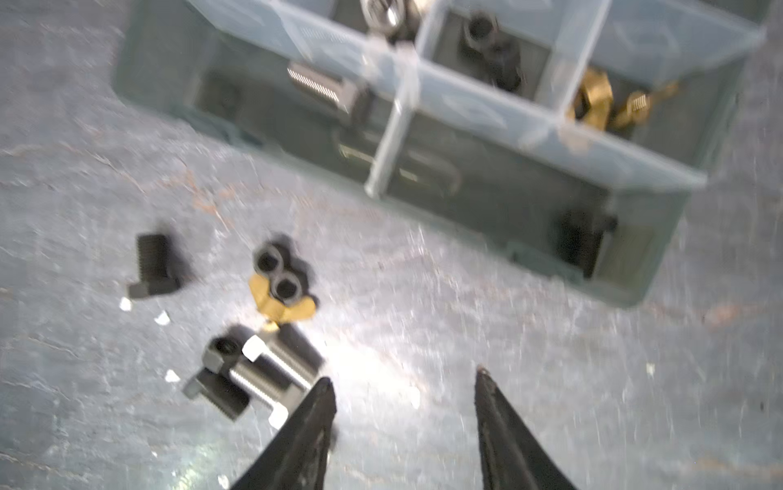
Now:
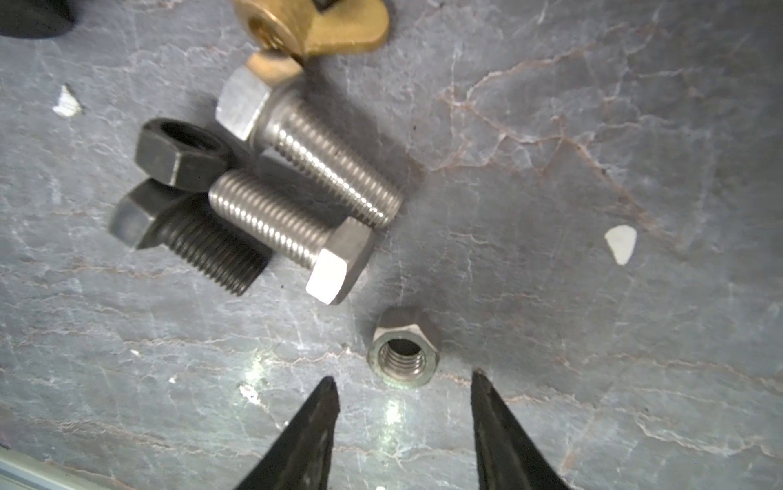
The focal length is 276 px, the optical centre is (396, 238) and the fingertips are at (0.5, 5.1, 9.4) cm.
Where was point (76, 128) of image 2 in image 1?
[164, 330]
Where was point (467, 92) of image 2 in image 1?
[346, 330]
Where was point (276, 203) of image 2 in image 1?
[261, 377]
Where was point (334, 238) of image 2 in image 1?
[284, 398]
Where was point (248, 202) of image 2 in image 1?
[247, 375]
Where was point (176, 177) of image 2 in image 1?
[218, 369]
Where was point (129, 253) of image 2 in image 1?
[172, 392]
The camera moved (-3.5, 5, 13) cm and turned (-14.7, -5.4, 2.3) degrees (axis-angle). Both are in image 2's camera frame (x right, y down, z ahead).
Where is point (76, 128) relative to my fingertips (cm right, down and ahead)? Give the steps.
In image 1: (164, 330)
Lens distortion: small
With the camera's turn undone = (164, 330) rotated by (14.7, 5.4, -2.3) degrees = (217, 260)
Shift in x = 217 − 76 = 141 px
Pixels from centre = 217 − 396 = -179 px
Depth = (focal length × move right − pixels from centre × move ahead) / shift = (276 × (-3.5) − (-179) × 13) / 141 = (-966 − (-2327)) / 141 = 1361 / 141 = 9.7 cm
Right of the camera ≈ -11.3 cm
Down from the camera ≈ -3.6 cm
Offset = (right, down, depth) − fingertips = (-11.3, -3.6, 9.7) − (0.5, 5.1, 9.4) = (-11.8, -8.7, 0.3) cm
If I closed now, would that point be between the fingertips? no
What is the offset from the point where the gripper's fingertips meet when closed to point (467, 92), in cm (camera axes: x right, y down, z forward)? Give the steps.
In image 1: (346, 330)
Lens distortion: small, but non-square pixels can throw off triangulation
Depth by eye ≈ 8.0 cm
Right of the camera ≈ 2.1 cm
Down from the camera ≈ -3.9 cm
Offset = (right, down, depth) − fingertips = (2.1, -3.9, 8.0) − (0.5, 5.1, 9.4) = (1.6, -9.0, -1.4) cm
If I closed now, would that point be between the fingertips? no
